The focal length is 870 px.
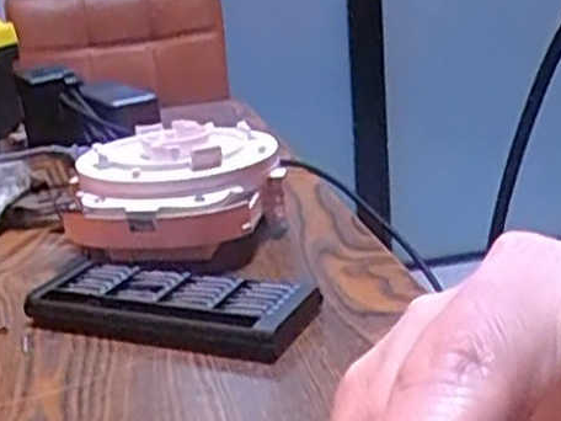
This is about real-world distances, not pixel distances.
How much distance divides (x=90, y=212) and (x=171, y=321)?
0.129 m

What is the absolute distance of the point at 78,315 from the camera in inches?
18.70

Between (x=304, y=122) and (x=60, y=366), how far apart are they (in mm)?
1721

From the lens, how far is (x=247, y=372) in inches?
16.88

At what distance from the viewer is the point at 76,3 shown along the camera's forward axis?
1.410m

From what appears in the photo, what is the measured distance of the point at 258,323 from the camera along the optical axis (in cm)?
44.1

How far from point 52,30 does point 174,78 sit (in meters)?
0.227

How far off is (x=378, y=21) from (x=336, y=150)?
32.5 centimetres

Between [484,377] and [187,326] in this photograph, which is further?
[187,326]

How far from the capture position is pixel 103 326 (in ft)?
1.538

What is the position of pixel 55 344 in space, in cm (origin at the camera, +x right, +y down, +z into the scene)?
(-12.3, 7.3, 47.1)

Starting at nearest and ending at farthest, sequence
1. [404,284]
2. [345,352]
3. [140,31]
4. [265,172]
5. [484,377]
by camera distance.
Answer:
[484,377]
[345,352]
[404,284]
[265,172]
[140,31]

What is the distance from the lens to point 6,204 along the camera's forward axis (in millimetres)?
651

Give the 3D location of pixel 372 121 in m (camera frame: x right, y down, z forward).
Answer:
(0.234, -0.227, 2.271)

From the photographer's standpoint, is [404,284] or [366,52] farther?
[366,52]

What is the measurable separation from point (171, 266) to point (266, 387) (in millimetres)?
142

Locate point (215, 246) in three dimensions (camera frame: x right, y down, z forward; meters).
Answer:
(-0.041, 0.023, 0.554)

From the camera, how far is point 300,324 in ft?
1.529

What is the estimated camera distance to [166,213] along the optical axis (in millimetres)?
535

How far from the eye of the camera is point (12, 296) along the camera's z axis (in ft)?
1.742

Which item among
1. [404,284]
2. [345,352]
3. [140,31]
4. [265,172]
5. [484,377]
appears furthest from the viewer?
[140,31]

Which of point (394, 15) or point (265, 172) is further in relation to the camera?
point (394, 15)

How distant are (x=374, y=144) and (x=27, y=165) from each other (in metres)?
1.638
